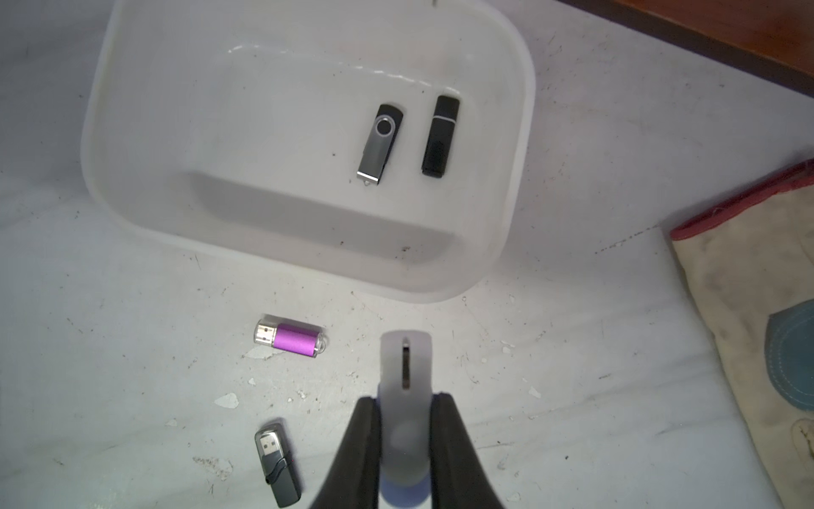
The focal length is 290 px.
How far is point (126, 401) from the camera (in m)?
0.219
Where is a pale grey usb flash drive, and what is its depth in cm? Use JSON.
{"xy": [405, 370], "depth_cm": 8.8}
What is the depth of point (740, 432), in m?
0.211
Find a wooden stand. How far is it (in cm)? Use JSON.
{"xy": [704, 27], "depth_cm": 20.8}
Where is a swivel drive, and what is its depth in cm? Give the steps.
Pixel: (379, 146)
Edges: (366, 181), (393, 106)
Size in pixels = √((393 - 366)² + (181 - 106)²) = 80 px
Actual size ≈ 5.7 cm
Depth = focal length · actual size / size in pixels = 290 · 5.7 / 80 = 20.7 cm
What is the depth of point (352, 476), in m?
0.062
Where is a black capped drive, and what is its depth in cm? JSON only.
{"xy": [440, 135], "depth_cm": 21.2}
